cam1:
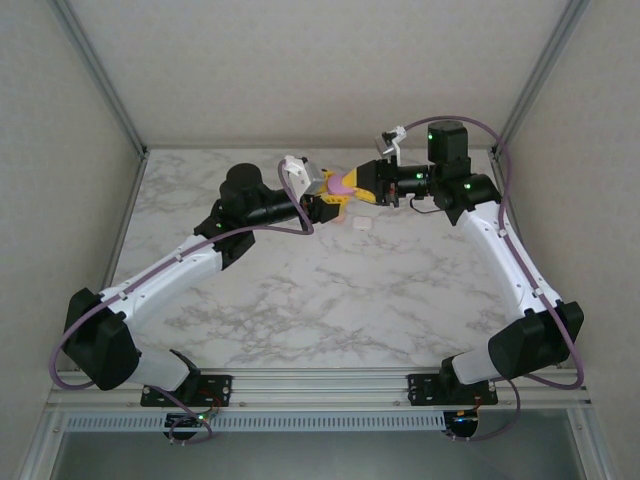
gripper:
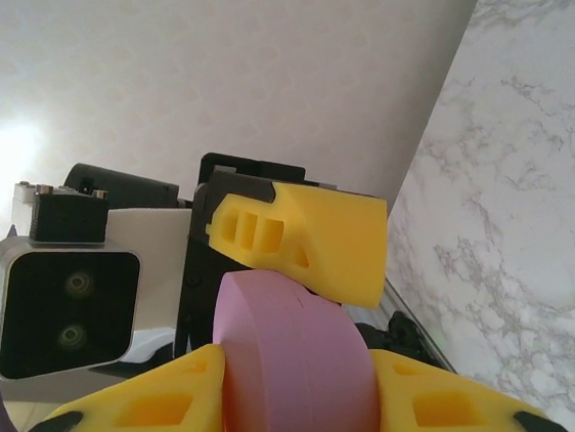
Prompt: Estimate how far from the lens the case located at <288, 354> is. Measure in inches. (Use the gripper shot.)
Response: 2.8 inches.

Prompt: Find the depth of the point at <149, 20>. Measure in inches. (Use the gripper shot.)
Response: 24.4 inches.

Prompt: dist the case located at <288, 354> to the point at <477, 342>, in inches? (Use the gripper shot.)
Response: 20.6 inches.

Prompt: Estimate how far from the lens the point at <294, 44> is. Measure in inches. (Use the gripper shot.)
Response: 26.8 inches.

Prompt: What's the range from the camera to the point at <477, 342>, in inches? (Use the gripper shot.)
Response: 20.2 inches.

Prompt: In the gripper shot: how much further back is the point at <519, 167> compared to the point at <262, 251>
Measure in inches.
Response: 15.4 inches.

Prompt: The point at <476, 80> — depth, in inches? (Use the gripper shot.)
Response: 24.2 inches.

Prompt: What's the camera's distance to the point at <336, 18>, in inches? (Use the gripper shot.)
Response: 26.8 inches.

